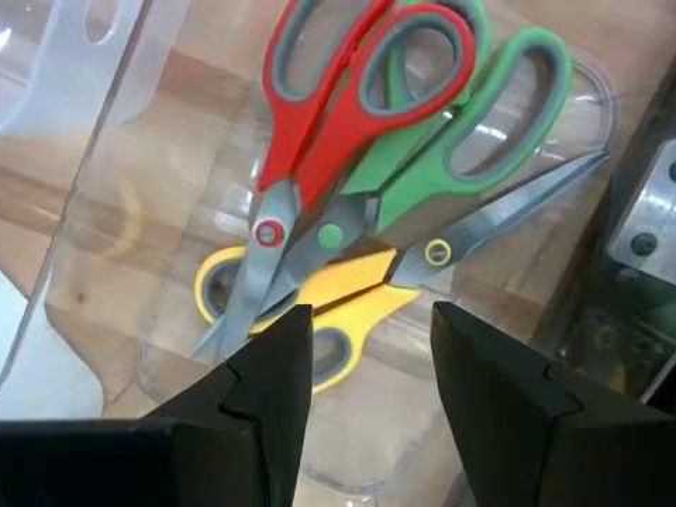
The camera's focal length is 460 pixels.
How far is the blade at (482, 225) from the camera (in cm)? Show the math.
True span ≈ 10.9 cm
Edge pixels: (390, 280), (606, 152)
Apparent span = √((606 − 390)² + (280 − 152)²) = 251 px
Distance = focal length × true span / apparent span = 460 × 10.9 / 251 = 20.0 cm
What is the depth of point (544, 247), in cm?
20.8
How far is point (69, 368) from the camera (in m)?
0.231
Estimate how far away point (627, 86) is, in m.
0.193
